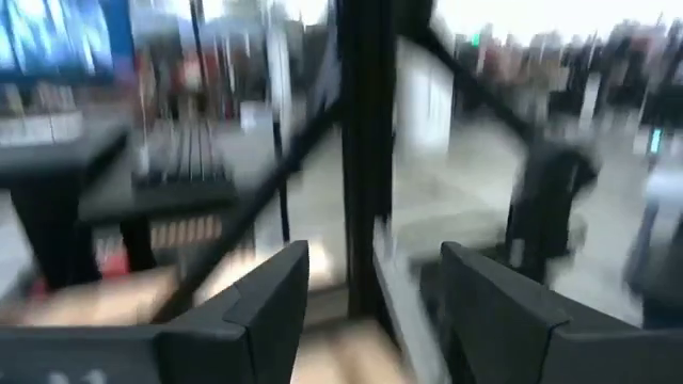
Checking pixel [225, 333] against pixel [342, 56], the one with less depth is pixel [225, 333].
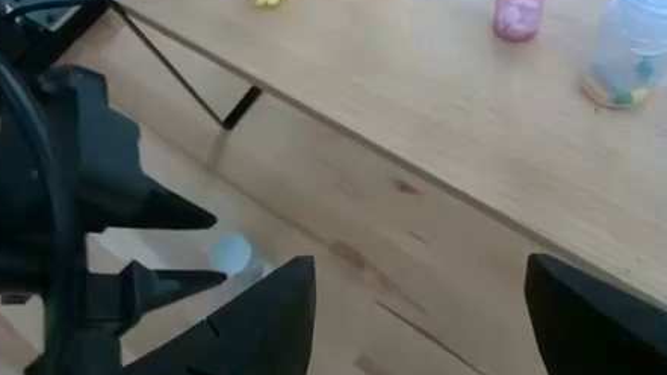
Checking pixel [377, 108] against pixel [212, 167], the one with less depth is pixel [377, 108].
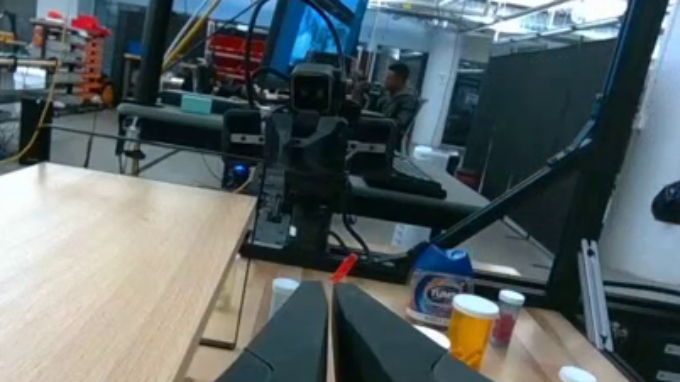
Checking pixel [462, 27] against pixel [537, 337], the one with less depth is pixel [537, 337].
